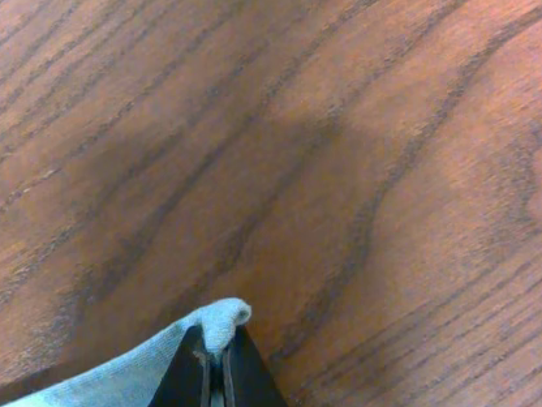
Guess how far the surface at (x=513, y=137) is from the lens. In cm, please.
11cm.
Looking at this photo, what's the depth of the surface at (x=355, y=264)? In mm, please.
102mm.
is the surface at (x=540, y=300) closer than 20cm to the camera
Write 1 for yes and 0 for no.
1
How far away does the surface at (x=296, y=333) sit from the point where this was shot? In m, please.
0.10m.
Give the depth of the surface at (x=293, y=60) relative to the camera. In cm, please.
11cm.
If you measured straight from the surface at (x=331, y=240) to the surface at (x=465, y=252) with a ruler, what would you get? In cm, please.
3cm.
